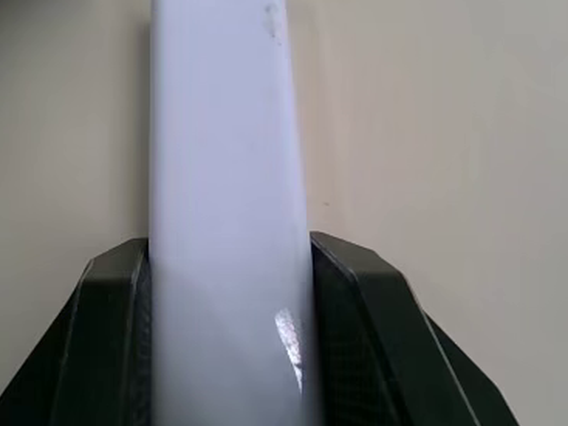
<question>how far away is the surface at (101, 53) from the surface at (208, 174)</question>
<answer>4.1 cm</answer>
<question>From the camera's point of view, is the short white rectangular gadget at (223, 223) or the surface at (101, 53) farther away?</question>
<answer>The surface at (101, 53)</answer>
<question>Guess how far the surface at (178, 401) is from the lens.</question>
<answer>7.6 cm</answer>
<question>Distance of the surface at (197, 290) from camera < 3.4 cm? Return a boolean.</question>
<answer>False</answer>
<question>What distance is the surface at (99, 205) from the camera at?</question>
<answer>10.5 cm</answer>
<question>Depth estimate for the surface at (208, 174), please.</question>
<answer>8.8 cm</answer>
